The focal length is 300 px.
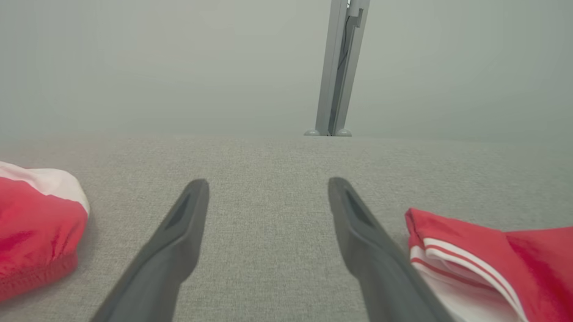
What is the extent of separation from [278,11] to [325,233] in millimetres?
487

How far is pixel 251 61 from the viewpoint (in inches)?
24.63

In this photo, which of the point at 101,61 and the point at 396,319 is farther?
the point at 101,61

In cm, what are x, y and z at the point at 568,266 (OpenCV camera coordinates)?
(15.7, 5.9, 16.4)

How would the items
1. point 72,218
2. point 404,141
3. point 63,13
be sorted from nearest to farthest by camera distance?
1. point 72,218
2. point 404,141
3. point 63,13

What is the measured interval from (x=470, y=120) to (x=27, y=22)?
3.237 ft

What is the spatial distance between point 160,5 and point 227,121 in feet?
0.875

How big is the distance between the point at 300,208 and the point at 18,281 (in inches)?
8.04

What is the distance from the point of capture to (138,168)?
1.035 ft

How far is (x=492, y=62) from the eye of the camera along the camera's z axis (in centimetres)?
64.6

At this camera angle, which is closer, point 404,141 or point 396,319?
point 396,319

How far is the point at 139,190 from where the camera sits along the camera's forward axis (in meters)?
0.280

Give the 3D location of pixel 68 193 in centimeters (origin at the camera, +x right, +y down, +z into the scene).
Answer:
(-19.0, 2.8, 24.8)

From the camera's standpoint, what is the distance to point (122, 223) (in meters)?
0.239

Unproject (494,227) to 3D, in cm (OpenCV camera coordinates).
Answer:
(18.2, 5.8, 26.3)

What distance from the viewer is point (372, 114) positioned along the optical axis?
712 mm

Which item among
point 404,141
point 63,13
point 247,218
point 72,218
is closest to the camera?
point 72,218

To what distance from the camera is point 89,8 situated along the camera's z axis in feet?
1.833

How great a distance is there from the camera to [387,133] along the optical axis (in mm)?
730

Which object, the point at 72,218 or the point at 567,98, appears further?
the point at 567,98

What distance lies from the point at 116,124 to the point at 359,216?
74.3 cm

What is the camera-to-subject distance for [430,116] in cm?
71.1

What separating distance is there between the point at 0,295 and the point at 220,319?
133mm
